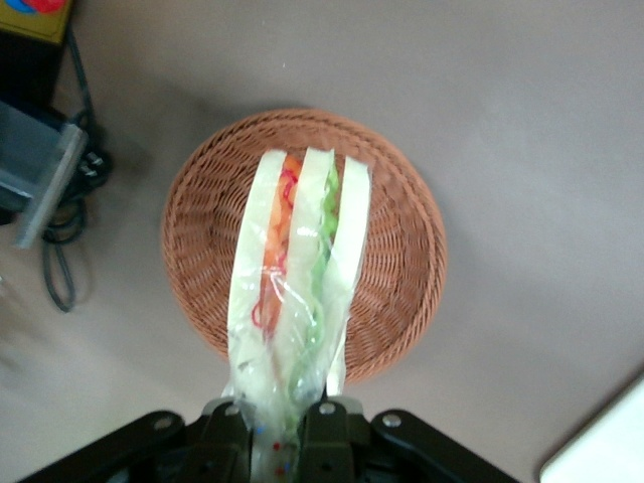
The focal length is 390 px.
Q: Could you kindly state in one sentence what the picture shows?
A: The picture shows a black gripper holding a wrapped sandwich over a round woven basket, with a dark cable and some equipment at the left.
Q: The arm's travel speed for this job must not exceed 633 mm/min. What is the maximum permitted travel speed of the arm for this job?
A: 633 mm/min
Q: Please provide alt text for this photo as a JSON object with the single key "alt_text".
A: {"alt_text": "A black gripper holding a plastic-wrapped sandwich above a round brown woven basket on a grey surface."}
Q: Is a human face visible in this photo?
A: No, it is not.
Q: What is the distance between the camera and the point at (178, 275), in m? Digits only.
A: 0.426
Q: please estimate depth for the sandwich located at (298, 292)
Give it in m. Digits only.
A: 0.135
